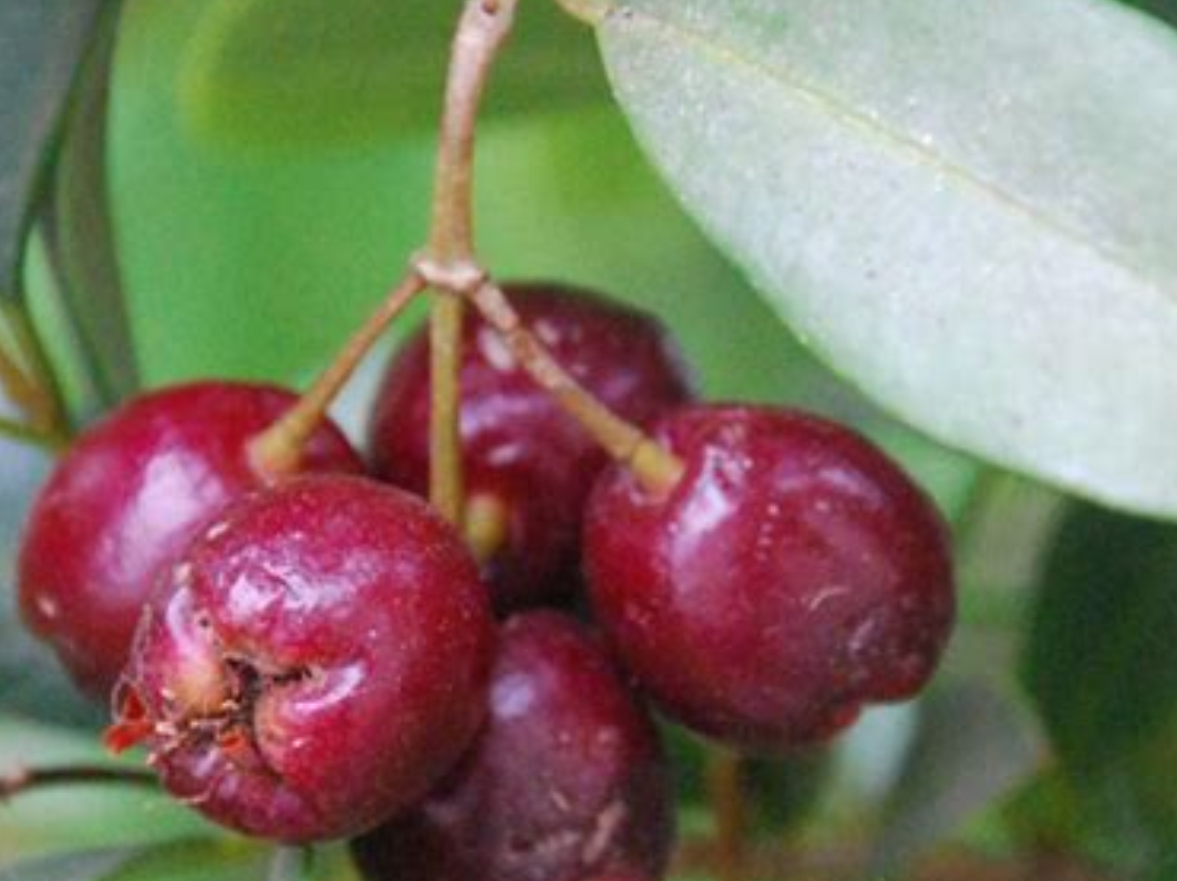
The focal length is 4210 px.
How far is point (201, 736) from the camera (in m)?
0.18
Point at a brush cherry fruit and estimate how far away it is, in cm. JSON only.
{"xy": [771, 577], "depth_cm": 19.1}
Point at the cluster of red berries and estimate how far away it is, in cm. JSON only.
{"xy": [415, 637], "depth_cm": 18.3}
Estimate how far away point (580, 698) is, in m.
0.20
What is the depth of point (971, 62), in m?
0.17
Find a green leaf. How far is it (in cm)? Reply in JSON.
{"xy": [90, 224], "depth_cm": 23.1}
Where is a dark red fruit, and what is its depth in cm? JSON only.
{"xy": [310, 659], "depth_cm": 18.1}
